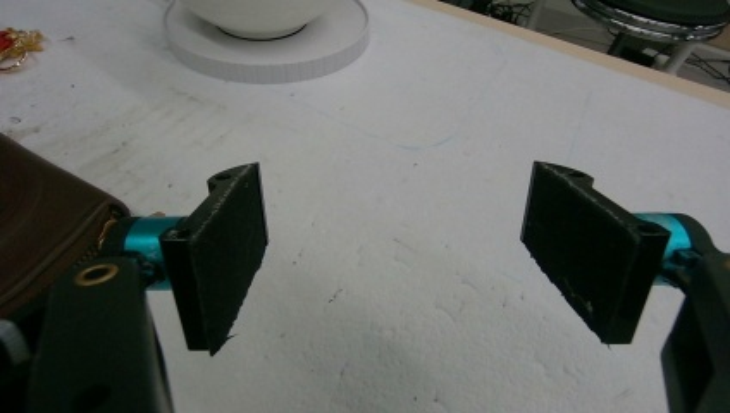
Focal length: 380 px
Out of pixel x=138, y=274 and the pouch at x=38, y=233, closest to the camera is pixel x=138, y=274.
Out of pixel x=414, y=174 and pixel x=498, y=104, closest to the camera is pixel x=414, y=174.
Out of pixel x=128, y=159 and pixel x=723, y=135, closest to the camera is pixel x=128, y=159.
